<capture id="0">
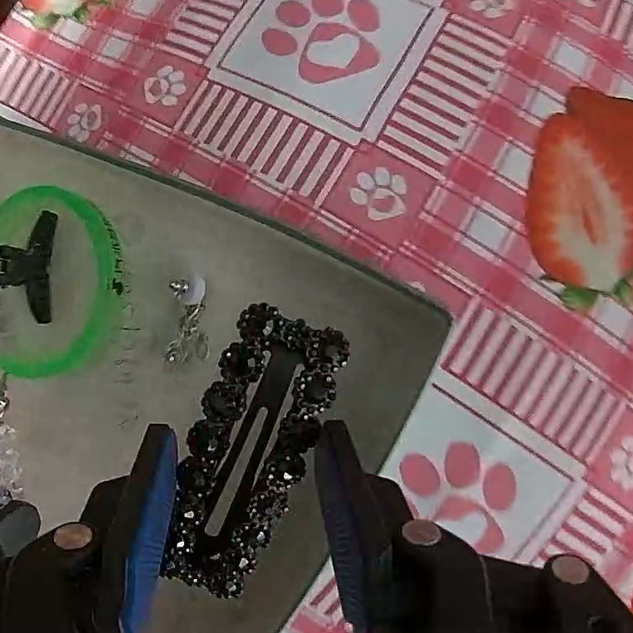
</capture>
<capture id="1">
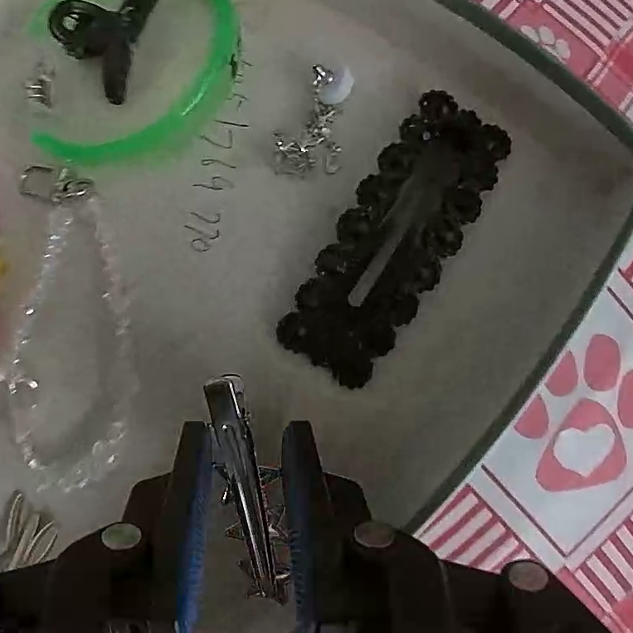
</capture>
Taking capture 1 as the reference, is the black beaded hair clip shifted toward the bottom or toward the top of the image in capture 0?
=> toward the bottom
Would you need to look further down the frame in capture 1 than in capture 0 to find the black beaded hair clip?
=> no
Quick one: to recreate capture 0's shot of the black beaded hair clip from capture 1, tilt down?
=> no
